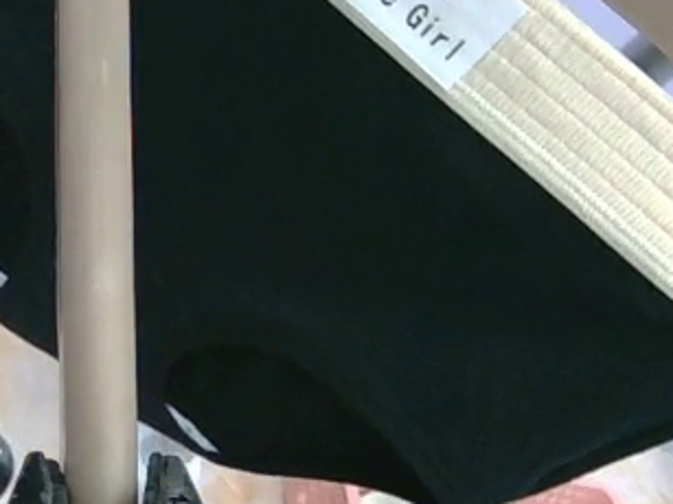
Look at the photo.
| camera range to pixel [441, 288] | 28.3 cm |
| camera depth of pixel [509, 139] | 25.4 cm |
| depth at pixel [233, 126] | 27.9 cm |
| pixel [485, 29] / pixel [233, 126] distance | 7.2 cm |
